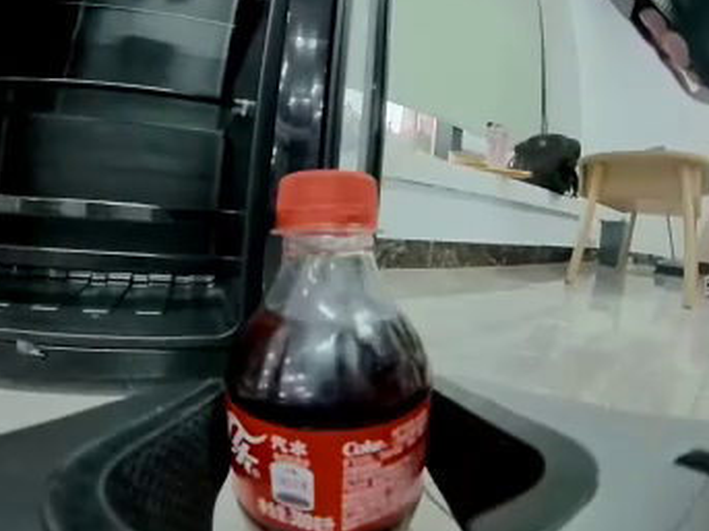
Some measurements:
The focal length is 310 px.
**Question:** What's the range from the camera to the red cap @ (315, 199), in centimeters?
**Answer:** About 7.7 centimeters

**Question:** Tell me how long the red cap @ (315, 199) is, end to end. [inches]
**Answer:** About 1.0 inches

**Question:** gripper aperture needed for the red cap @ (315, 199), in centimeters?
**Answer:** About 1.5 centimeters

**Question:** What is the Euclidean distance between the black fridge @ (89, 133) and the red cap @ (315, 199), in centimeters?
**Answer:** About 41.0 centimeters

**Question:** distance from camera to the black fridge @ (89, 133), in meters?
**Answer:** About 0.333 meters

